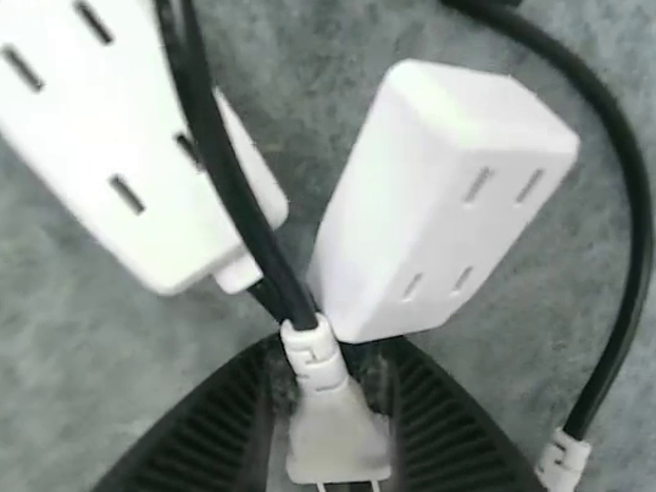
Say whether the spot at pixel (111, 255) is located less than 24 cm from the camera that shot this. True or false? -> True.
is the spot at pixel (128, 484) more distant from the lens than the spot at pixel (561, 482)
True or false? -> False.
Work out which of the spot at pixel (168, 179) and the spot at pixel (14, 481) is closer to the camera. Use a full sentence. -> Between the spot at pixel (168, 179) and the spot at pixel (14, 481), the one closer to the camera is the spot at pixel (168, 179).
